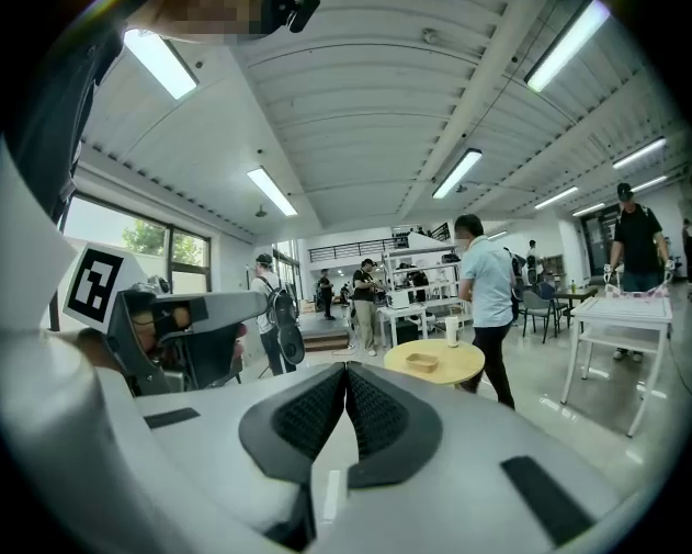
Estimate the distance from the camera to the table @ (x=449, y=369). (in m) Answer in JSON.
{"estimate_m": 0.72}
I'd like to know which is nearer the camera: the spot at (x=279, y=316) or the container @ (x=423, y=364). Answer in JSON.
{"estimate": "container @ (x=423, y=364)"}
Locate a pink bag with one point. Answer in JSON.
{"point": null}
